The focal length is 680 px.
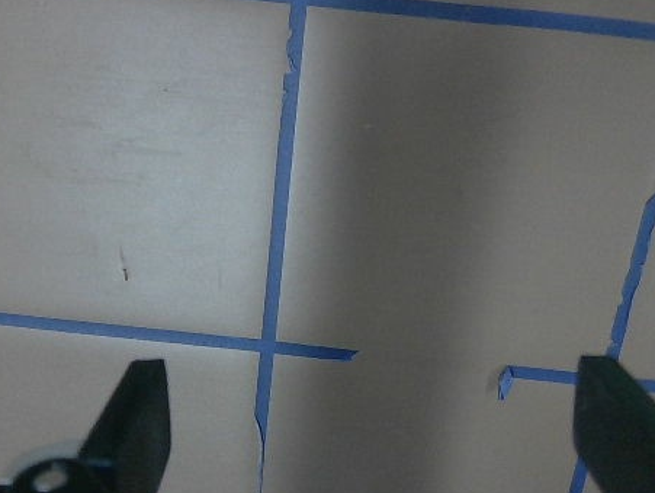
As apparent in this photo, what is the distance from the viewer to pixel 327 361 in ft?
1.589

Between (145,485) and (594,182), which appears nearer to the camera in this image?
(145,485)

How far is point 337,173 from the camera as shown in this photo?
17.11 inches

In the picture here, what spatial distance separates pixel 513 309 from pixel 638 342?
90 mm

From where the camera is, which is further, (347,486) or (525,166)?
(347,486)

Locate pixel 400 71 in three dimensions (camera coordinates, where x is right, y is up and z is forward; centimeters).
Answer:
(4.4, 10.6, 41.1)

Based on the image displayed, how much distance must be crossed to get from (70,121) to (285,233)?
0.154 metres

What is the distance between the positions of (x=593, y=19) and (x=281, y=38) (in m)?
0.186

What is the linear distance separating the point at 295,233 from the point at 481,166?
128mm

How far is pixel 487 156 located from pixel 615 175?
0.082 meters

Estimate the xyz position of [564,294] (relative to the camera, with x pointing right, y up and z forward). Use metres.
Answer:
(0.159, -0.032, 0.461)

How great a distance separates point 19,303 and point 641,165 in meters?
0.424

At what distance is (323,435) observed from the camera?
1.661 ft

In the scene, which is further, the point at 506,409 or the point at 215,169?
the point at 506,409

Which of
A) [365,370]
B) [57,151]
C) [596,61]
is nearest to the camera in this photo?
[596,61]

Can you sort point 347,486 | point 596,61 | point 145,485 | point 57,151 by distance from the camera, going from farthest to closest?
point 347,486 → point 57,151 → point 596,61 → point 145,485

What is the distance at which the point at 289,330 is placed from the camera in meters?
0.476

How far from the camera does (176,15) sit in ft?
1.313

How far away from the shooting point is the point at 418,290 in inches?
18.21

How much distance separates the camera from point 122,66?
41.1cm

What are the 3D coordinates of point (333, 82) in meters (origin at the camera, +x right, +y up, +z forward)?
(0.004, 0.101, 0.413)

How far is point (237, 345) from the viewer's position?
1.579 feet

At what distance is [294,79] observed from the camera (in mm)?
413
